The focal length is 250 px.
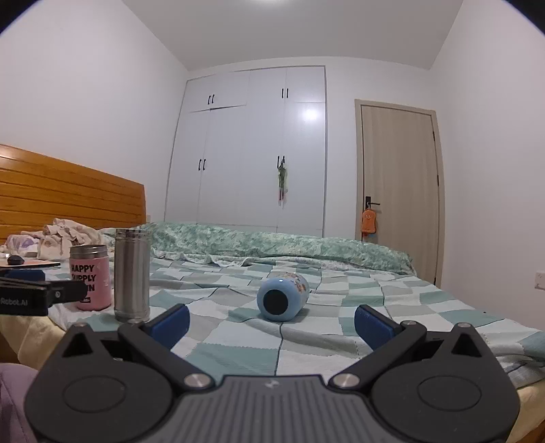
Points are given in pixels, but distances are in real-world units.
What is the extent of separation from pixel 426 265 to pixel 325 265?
1.66 metres

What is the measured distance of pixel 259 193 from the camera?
2.49 m

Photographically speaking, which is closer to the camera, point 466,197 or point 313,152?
point 466,197

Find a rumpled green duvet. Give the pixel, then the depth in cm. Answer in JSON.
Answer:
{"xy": [272, 245], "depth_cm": 123.8}

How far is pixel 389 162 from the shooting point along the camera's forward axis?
2229 mm

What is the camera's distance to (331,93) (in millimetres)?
2335

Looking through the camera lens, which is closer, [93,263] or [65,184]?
[93,263]

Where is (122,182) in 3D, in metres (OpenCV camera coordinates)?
(-1.358, -0.569, 1.920)

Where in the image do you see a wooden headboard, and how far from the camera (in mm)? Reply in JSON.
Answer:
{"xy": [68, 201], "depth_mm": 1316}

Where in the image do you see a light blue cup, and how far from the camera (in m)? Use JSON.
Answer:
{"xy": [282, 297], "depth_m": 0.433}

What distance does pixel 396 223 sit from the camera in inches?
87.51

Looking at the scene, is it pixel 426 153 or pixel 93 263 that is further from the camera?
pixel 426 153

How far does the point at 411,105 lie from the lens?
216.2 cm

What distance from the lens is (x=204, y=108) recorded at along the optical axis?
2623 mm

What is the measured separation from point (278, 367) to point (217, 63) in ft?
11.35

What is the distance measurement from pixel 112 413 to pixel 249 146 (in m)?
2.71

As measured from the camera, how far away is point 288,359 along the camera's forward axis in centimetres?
26.8

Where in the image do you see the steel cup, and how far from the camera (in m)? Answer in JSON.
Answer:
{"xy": [132, 274], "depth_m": 0.348}

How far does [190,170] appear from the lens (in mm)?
2648

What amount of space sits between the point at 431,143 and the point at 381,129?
57.5 centimetres

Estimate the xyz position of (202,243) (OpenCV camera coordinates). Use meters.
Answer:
(-0.403, -0.014, 1.382)
